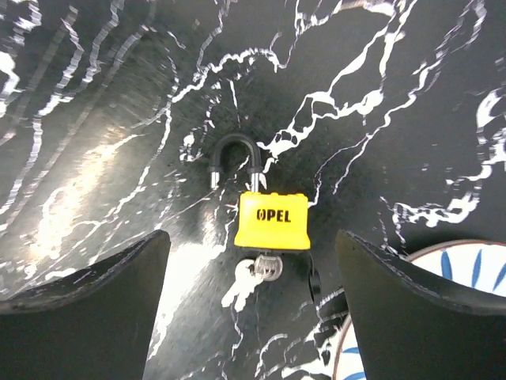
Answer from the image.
the blue-striped white plate at 471,263 lateral offset:
0.16 m right
the blue-striped white plate at 471,263 camera range:
0.22 m
the brass padlock at 273,219 left-right relation to gripper:
right
gripper advance to level with the brass padlock at 273,219:
0.03 m
